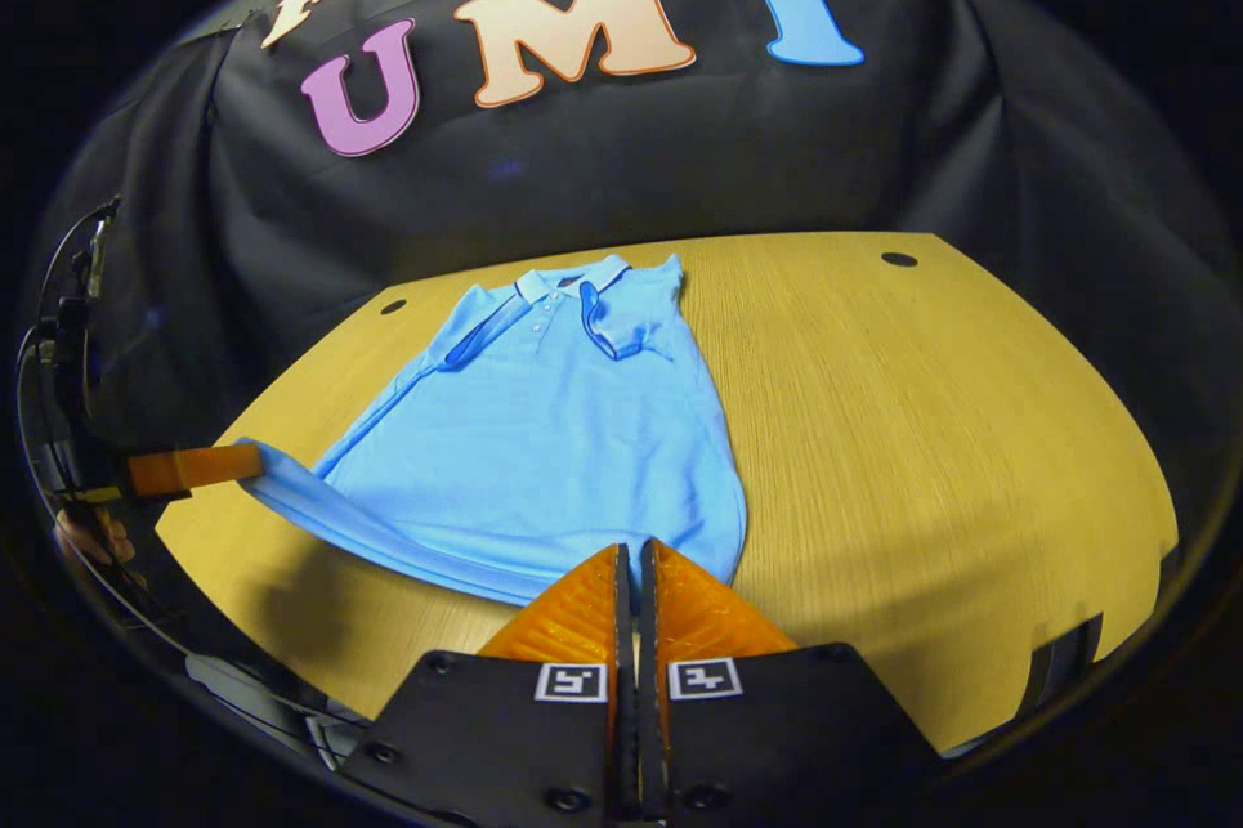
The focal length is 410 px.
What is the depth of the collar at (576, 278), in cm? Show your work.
Physical span: about 16.2 cm
Endpoints: (518, 290), (628, 268)
Span in the image = sqrt((628 - 518)^2 + (290 - 268)^2) = 112 px
Depth = focal length * physical span / span in the image = 410 * 16.2 / 112 = 59.3 cm
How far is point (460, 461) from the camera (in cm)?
30.8
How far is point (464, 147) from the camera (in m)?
0.560
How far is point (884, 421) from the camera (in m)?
0.266
